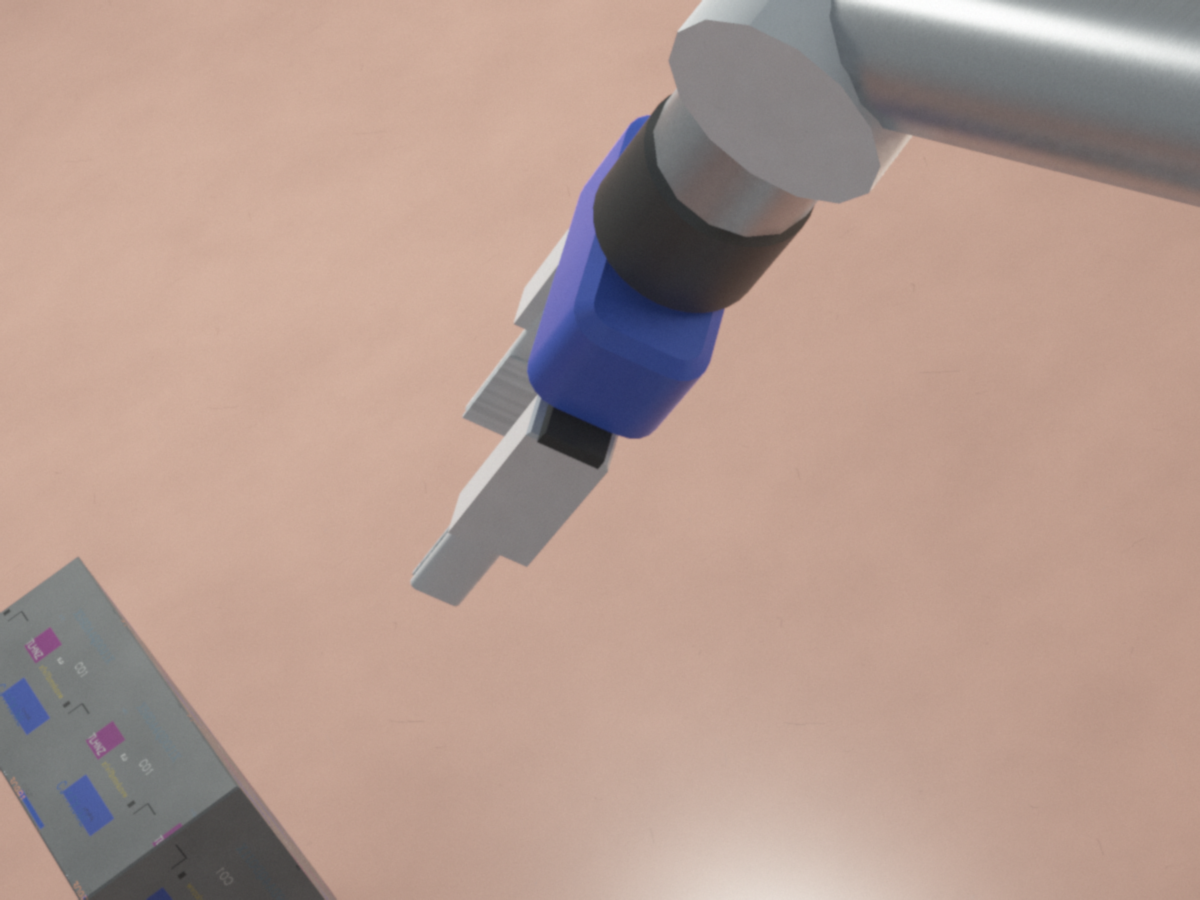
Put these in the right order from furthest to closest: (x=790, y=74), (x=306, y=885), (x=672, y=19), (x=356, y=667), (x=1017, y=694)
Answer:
(x=672, y=19)
(x=356, y=667)
(x=1017, y=694)
(x=306, y=885)
(x=790, y=74)

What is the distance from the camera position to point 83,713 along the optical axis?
1266 mm

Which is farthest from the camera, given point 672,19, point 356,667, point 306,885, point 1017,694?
point 672,19

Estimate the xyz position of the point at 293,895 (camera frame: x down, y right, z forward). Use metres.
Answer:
(0.149, -0.102, 1.237)

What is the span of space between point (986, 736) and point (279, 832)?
265 mm

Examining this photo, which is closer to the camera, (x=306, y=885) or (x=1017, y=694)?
(x=306, y=885)

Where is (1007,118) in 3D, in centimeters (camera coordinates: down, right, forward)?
(-7.9, 9.8, 88.6)

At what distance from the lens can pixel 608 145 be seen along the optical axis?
1725 mm

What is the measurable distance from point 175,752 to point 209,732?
4.83 inches

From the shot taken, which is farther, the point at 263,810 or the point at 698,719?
the point at 698,719

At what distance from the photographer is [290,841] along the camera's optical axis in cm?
137.0

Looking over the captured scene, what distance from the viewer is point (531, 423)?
108.9 centimetres

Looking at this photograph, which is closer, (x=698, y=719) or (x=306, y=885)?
(x=306, y=885)

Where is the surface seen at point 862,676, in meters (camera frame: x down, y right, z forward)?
(0.086, 0.100, 1.413)

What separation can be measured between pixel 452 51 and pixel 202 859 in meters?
0.709

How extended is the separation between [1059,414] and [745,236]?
0.464 m

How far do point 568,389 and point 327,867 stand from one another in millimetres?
444

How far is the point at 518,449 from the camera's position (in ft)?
3.588

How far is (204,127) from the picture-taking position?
188.5 cm

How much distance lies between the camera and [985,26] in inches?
35.09

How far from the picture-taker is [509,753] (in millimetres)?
1466

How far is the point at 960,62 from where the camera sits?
0.897m

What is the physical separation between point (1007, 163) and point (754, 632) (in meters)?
0.264
